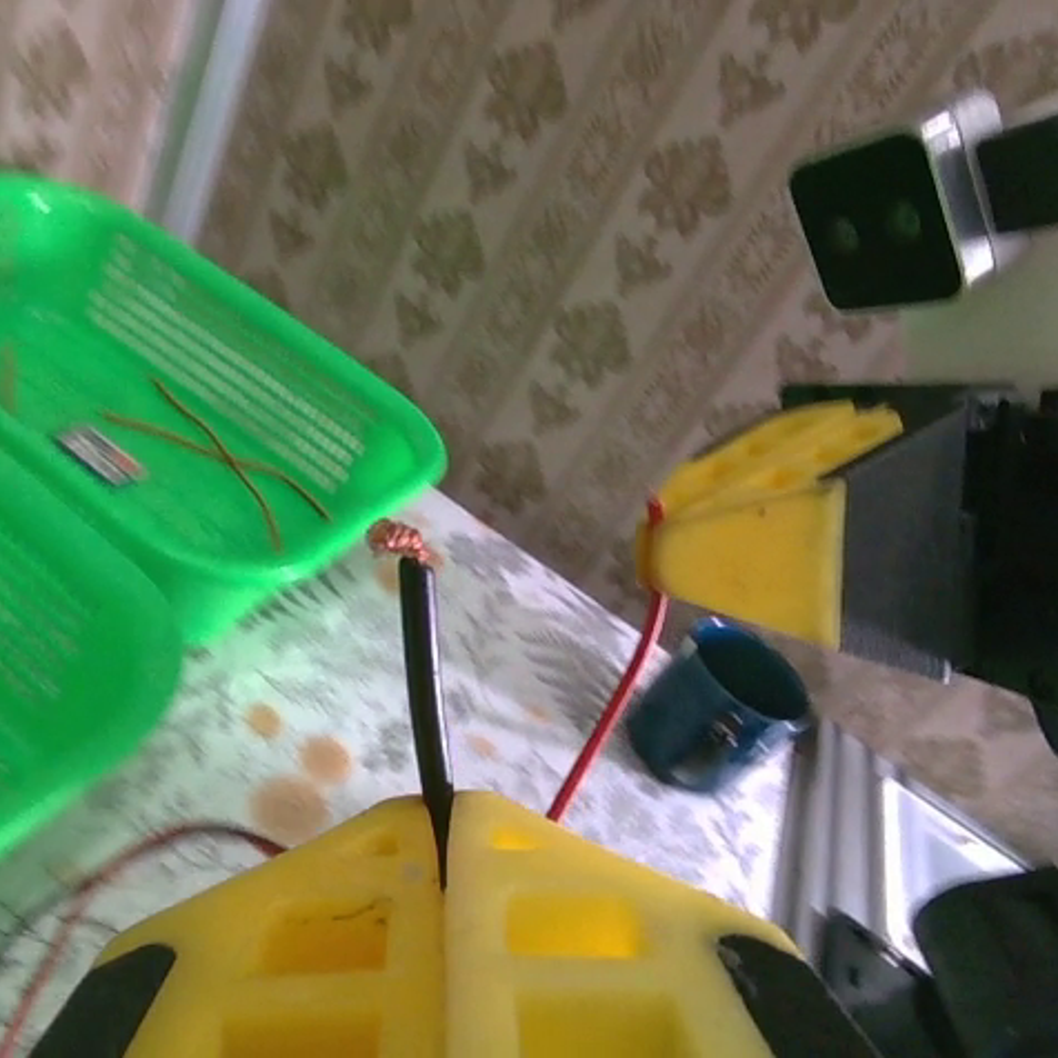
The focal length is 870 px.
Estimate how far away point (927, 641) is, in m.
0.182
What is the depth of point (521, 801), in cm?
49.6
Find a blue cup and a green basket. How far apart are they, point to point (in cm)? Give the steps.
Blue cup: pixel (725, 701), depth ≈ 51.5 cm
Green basket: pixel (25, 292), depth ≈ 64.0 cm
Offset across the image ≈ 55.2 cm
Depth offset = 64.0 − 51.5 = 12.5 cm
Distance = √(offset across the image² + depth offset²) = √(55.2² + 12.5²) = 56.6 cm
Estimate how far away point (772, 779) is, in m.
0.618
